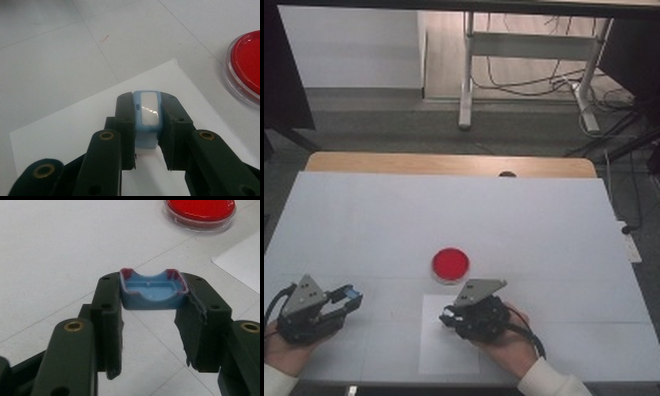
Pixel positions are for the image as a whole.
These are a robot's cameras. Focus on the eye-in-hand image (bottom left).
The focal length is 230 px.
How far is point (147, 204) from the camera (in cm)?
27.1
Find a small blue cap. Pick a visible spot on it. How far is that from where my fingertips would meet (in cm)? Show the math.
Where the fingertips would meet: at (144, 304), depth ≈ 10.8 cm
Small blue cap: at (153, 288), depth ≈ 8.4 cm
Ahead = object depth - fingertip depth = 8.4 - 10.8 = -2.4 cm
Right of the fingertips ≈ 0.2 cm
Down from the fingertips ≈ -0.5 cm
Distance = √(ahead² + right² + down²) = √((-2.4)² + 0.2² + (-0.5)²) = 2.5 cm
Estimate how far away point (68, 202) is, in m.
0.268
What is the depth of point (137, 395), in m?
0.143
